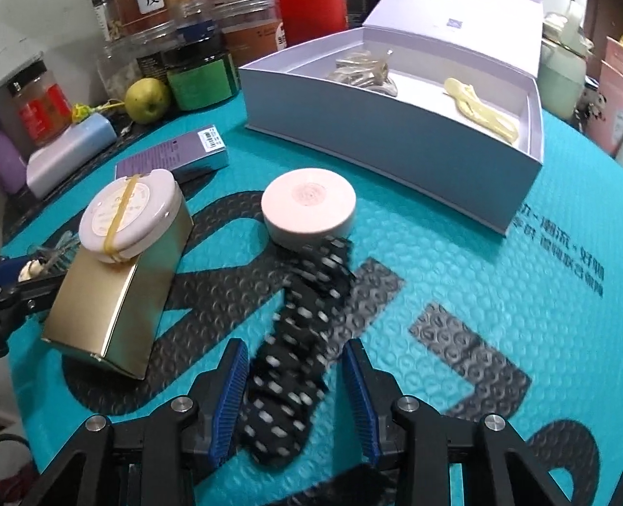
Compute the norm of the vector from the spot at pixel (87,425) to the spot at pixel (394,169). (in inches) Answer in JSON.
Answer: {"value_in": 8.0}
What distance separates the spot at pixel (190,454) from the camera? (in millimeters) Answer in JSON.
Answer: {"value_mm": 58}
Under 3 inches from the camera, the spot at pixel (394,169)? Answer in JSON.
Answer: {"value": false}
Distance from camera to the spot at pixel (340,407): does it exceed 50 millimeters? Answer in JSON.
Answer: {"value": true}
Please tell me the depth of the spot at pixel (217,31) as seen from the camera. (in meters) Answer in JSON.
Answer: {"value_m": 0.258}
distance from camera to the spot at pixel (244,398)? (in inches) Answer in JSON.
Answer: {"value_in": 4.1}
